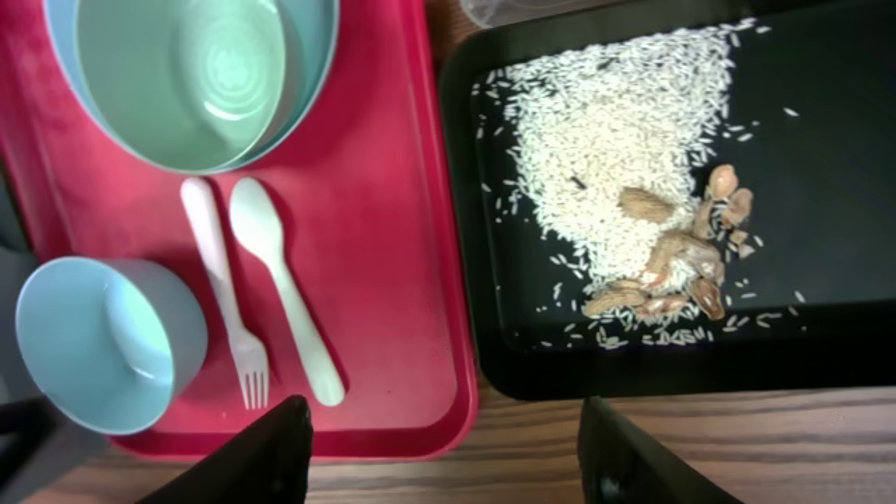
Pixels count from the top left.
> Please report the distance between the lens and the white plastic utensil seen at <256, 224>. [meters] Tell me briefly.
Estimated at 0.284m.
> Which direction, up or down in its own view, must the hand go to point right at the black tray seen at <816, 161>? Tell me briefly.
The gripper should go up.
> Along the line the hand is pointing, how far ahead of the fingertips does the black tray lie? [meters] Tell me briefly.
0.150m in the pointing direction.
> Tell me which way, left or right, the TCP should go for the black tray. Tell me briefly.
right
> Sideways move to line up with the white plastic utensil seen at <256, 224>, please. [meters] Tell me briefly.
Estimate: 0.118m to the left.
